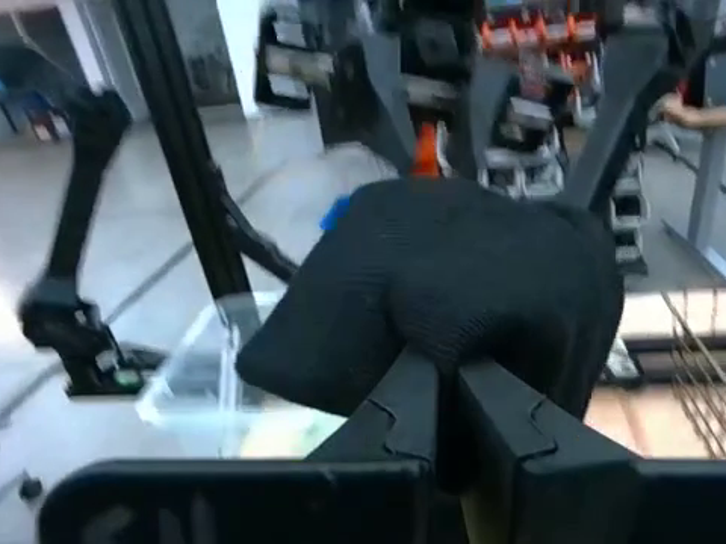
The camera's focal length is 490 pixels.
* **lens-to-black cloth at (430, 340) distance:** 4in
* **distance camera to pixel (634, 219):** 81in
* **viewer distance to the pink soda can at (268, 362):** Pink soda can not visible
